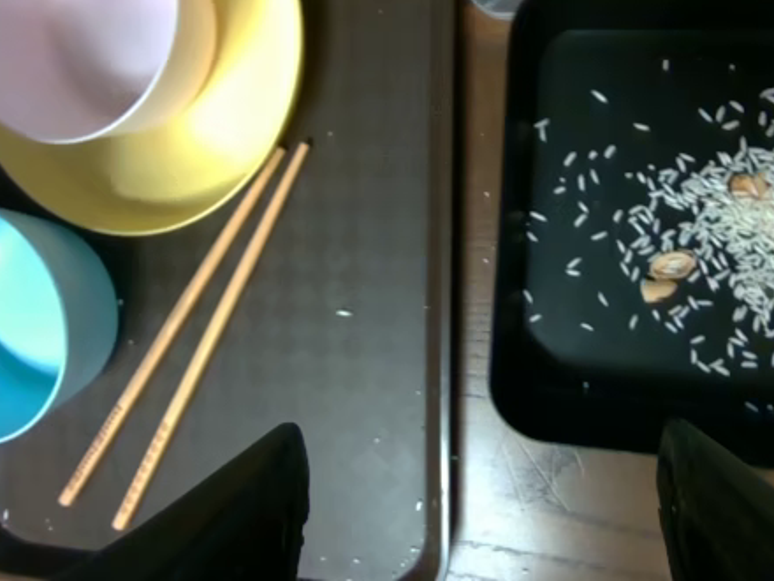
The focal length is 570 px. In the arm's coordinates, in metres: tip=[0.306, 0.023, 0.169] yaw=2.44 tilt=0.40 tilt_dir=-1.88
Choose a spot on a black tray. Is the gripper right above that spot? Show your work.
Black tray: at (591, 388)
Going straight down, the gripper lands at: (533, 314)
Error right in the picture ≈ 0.029 m
Error up in the picture ≈ -0.034 m
Picture right, in the arm's axes = (cos(yaw), sin(yaw)) = (cos(2.44), sin(2.44)) = (-0.764, 0.645)
Picture up, in the arm's axes = (-sin(yaw), cos(yaw)) = (-0.645, -0.764)
Move = error right × picture right + error up × picture up = 0.029 × (-0.764, 0.645) + (-0.034) × (-0.645, -0.764) = (0.000, 0.045) m
Target = tip + move = (0.306, 0.023) + (0.000, 0.045) = (0.306, 0.068) m
Length of the move = √(0.000² + 0.045²) = 0.045 m
Lined up (within 0.02 m)? 0.045 ≥ 0.02, so no
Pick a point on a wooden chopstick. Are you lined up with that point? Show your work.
Wooden chopstick: at (227, 235)
Going straight down, the gripper lands at: (533, 314)
Error right in the picture ≈ -0.155 m
Error up in the picture ≈ 0.036 m
Picture right, in the arm's axes = (cos(yaw), sin(yaw)) = (cos(2.44), sin(2.44)) = (-0.764, 0.645)
Picture up, in the arm's axes = (-sin(yaw), cos(yaw)) = (-0.645, -0.764)
Move = error right × picture right + error up × picture up = -0.155 × (-0.764, 0.645) + 0.036 × (-0.645, -0.764) = (0.095, -0.127) m
Target = tip + move = (0.306, 0.023) + (0.095, -0.127) = (0.401, -0.104) m
Length of the move = √(0.095² + (-0.127)²) = 0.159 m
Lined up (within 0.02 m)? 0.159 ≥ 0.02, so no
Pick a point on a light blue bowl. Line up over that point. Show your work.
Light blue bowl: at (13, 287)
Going straight down, the gripper lands at: (533, 314)
Error right in the picture ≈ -0.288 m
Error up in the picture ≈ 0.006 m
Picture right, in the arm's axes = (cos(yaw), sin(yaw)) = (cos(2.44), sin(2.44)) = (-0.764, 0.645)
Picture up, in the arm's axes = (-sin(yaw), cos(yaw)) = (-0.645, -0.764)
Move = error right × picture right + error up × picture up = -0.288 × (-0.764, 0.645) + 0.006 × (-0.645, -0.764) = (0.216, -0.190) m
Target = tip + move = (0.306, 0.023) + (0.216, -0.190) = (0.522, -0.167) m
Length of the move = √(0.216² + (-0.190)²) = 0.288 m
Lined up before the move (within 0.02 m)? 0.288 ≥ 0.02, so no
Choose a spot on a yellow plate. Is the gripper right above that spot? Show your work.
Yellow plate: at (131, 183)
Going straight down, the gripper lands at: (533, 314)
Error right in the picture ≈ -0.208 m
Error up in the picture ≈ 0.062 m
Picture right, in the arm's axes = (cos(yaw), sin(yaw)) = (cos(2.44), sin(2.44)) = (-0.764, 0.645)
Picture up, in the arm's axes = (-sin(yaw), cos(yaw)) = (-0.645, -0.764)
Move = error right × picture right + error up × picture up = -0.208 × (-0.764, 0.645) + 0.062 × (-0.645, -0.764) = (0.119, -0.182) m
Target = tip + move = (0.306, 0.023) + (0.119, -0.182) = (0.425, -0.159) m
Length of the move = √(0.119² + (-0.182)²) = 0.217 m
Lined up (within 0.02 m)? 0.217 ≥ 0.02, so no
